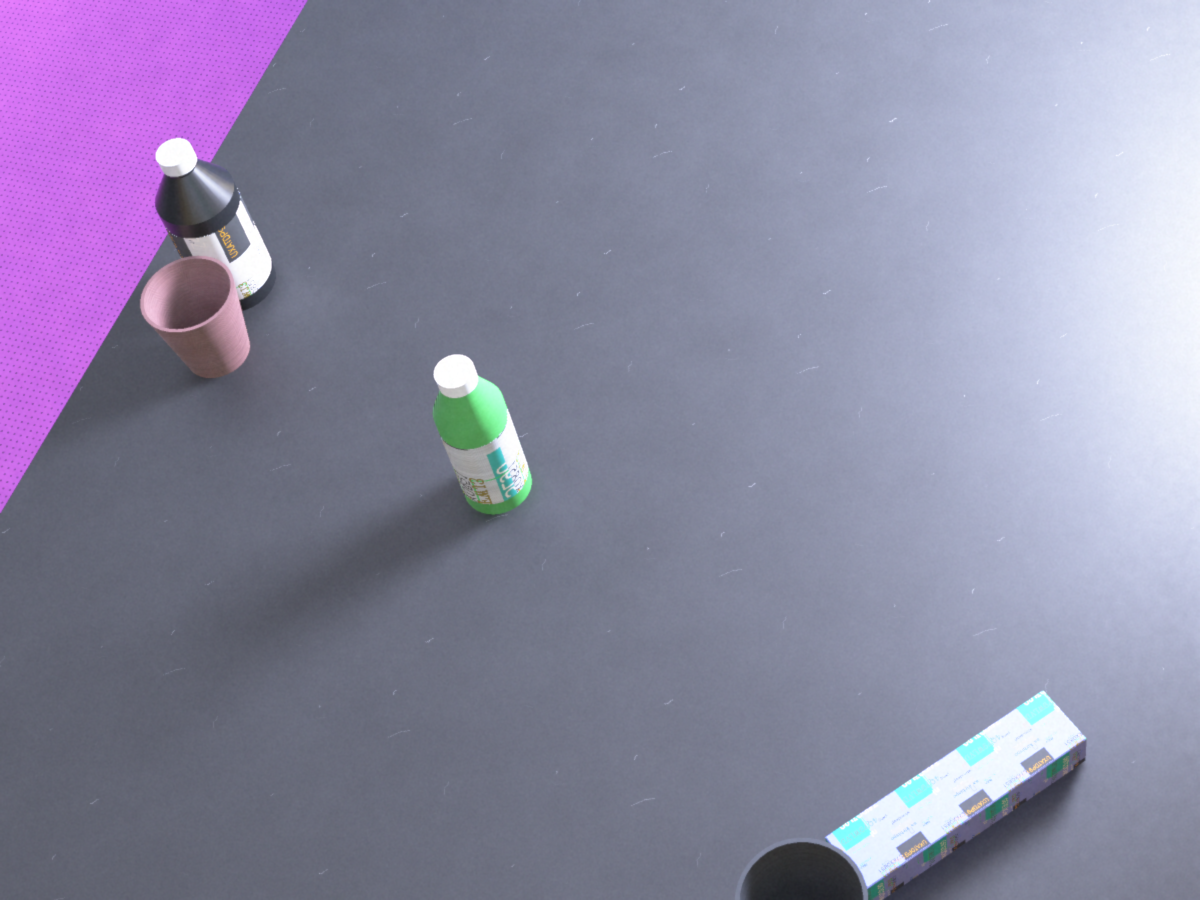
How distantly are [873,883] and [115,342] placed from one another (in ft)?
2.75

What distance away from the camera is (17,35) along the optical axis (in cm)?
302.6

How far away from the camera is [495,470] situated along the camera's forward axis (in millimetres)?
1576

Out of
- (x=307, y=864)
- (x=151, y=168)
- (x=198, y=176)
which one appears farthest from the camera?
(x=151, y=168)

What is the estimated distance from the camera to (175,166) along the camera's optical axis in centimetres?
166.6

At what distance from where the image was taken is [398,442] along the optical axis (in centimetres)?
168.0

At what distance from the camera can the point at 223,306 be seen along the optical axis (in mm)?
1688

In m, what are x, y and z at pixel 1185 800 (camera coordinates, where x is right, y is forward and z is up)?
(0.398, 1.393, -0.238)

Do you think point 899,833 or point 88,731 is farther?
point 88,731

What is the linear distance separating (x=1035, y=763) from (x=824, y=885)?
172mm

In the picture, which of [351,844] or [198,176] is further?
[198,176]

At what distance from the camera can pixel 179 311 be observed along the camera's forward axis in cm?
175.3

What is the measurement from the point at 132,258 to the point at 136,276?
0.03m

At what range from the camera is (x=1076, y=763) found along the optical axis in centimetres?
141.4

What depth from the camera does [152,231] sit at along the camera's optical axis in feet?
9.03

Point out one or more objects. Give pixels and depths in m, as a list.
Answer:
- cup (192, 304): 1.758 m
- bottle (212, 219): 1.698 m

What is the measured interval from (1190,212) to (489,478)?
0.61 m

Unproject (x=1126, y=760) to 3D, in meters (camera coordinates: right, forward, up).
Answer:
(0.364, 1.416, -0.215)
